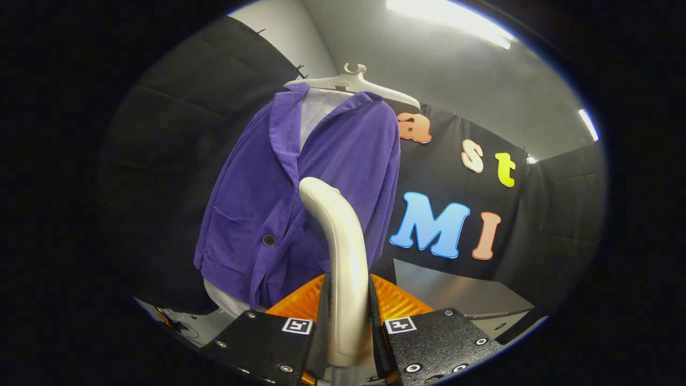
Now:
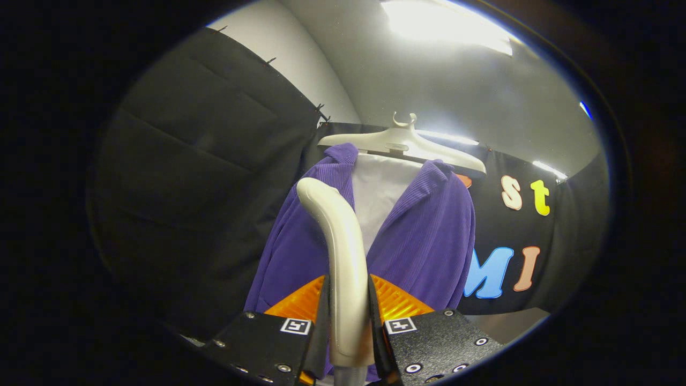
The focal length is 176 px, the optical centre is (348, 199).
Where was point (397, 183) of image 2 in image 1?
[334, 105]
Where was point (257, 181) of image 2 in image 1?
[232, 128]
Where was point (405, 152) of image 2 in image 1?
[347, 88]
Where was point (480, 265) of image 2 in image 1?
[434, 216]
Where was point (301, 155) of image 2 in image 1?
hidden
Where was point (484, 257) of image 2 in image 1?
[439, 210]
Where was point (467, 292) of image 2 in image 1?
[421, 245]
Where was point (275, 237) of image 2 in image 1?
[237, 149]
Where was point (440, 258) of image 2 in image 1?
[359, 156]
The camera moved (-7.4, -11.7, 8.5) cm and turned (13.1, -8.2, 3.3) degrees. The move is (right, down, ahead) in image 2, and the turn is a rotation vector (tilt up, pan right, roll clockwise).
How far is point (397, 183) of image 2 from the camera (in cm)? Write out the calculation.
In image 1: (334, 105)
Lens distortion: too large to triangulate
Depth ~ 28.8 cm
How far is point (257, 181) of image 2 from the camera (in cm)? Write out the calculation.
In image 1: (232, 128)
Lens distortion: too large to triangulate
Depth ~ 77.9 cm
